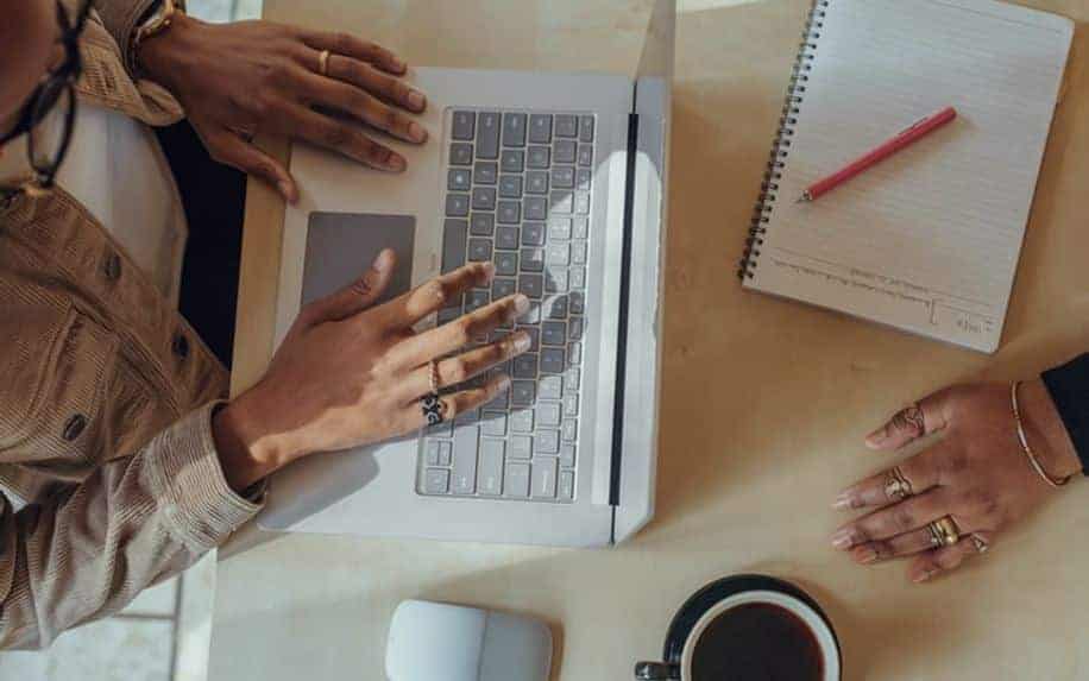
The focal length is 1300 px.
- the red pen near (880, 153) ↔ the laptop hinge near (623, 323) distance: 22.2 cm.
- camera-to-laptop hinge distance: 91.4 cm.
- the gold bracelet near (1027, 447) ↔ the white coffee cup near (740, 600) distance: 24.6 cm.
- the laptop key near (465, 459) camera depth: 90.2 cm.
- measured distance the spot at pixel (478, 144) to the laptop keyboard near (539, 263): 10.0 cm.
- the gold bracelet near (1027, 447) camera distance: 91.6 cm.
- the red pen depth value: 93.3 cm.
